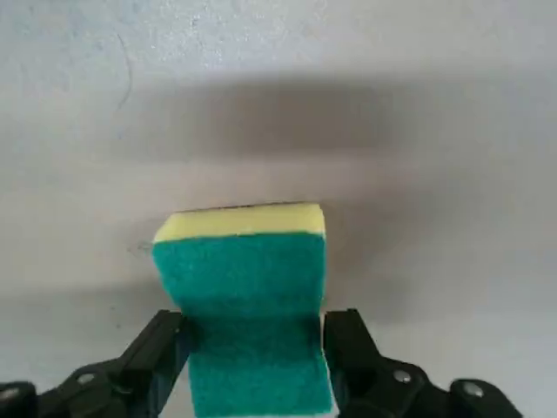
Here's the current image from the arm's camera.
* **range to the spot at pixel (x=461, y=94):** 132 mm
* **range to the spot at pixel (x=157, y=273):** 165 mm
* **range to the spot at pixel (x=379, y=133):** 138 mm
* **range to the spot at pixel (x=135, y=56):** 129 mm
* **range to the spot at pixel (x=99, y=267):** 165 mm
